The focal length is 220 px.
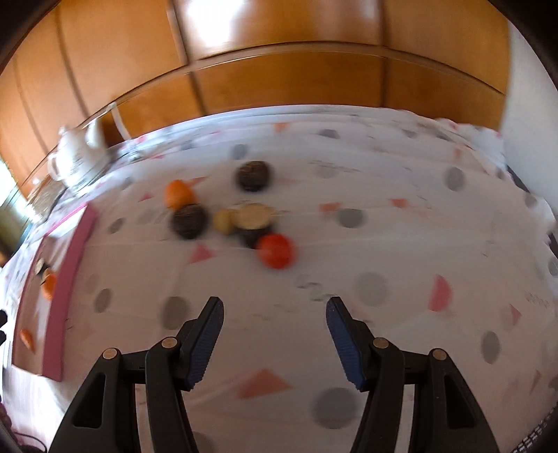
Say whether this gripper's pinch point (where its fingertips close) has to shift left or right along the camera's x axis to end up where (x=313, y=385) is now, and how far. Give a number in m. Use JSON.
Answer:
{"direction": "right", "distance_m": 0.024}

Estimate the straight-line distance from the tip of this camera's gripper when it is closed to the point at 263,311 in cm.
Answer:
3.2

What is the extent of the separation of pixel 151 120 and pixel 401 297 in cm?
58.1

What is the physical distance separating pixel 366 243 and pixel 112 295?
0.855ft

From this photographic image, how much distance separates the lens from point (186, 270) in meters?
0.187

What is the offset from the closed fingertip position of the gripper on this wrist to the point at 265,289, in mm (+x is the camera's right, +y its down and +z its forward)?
(-8, 0, 39)

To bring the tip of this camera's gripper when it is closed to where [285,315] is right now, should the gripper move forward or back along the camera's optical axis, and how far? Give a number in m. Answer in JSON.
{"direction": "forward", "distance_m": 0.023}

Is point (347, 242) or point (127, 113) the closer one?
point (347, 242)

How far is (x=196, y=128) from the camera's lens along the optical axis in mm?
385

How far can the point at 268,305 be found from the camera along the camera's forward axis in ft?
0.521

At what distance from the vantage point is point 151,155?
1.232 ft

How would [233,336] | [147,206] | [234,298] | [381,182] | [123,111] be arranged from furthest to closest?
[123,111] → [147,206] → [381,182] → [234,298] → [233,336]

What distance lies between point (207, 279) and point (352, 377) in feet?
0.469

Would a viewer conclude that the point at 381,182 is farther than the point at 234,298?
Yes

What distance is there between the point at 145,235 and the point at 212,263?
0.108 meters

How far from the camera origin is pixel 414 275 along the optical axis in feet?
0.504

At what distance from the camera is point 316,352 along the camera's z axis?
0.429 ft

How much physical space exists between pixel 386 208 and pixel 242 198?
0.160 m

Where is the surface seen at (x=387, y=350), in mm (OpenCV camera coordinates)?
(43, 41, 67)

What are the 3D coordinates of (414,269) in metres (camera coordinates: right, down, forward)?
(0.121, 0.023, 0.157)

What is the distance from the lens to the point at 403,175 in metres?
0.221

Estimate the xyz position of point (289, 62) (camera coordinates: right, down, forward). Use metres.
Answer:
(0.028, -0.336, 0.296)

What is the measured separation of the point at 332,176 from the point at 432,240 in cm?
13.9

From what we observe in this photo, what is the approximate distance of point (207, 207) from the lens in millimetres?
242

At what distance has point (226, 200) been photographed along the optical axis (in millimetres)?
245

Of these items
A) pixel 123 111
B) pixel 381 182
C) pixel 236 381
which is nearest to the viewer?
pixel 236 381
